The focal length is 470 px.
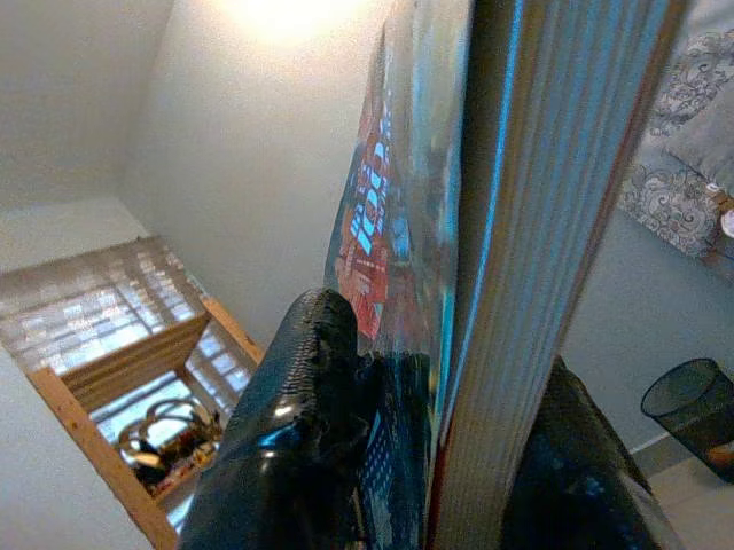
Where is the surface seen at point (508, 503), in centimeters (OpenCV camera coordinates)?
(1.9, 3.1, 6.1)

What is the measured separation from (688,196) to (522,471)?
1.282 meters

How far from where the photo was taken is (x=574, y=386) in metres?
0.067

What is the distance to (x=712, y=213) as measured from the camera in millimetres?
1064

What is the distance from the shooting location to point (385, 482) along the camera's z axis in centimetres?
7.6

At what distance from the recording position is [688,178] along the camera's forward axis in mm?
1097

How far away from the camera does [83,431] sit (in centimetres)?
111.1

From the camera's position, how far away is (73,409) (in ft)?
3.724

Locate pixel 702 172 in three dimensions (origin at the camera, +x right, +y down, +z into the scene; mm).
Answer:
(756, -217, 1051)

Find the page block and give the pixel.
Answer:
(538, 275)

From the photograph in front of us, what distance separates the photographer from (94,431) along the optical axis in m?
1.122

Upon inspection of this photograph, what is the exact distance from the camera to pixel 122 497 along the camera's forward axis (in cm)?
105.8
